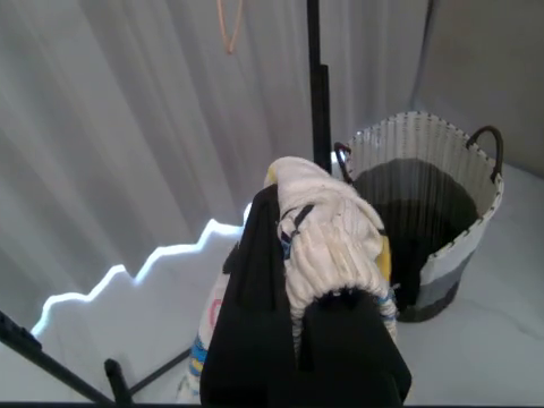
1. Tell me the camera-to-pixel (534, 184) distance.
1.42m
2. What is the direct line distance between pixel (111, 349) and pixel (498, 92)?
1.63m
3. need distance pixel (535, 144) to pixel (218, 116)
1.16m
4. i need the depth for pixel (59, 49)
0.87m
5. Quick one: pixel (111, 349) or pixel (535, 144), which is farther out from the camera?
pixel (535, 144)
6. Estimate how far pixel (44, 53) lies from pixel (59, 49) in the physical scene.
0.04m
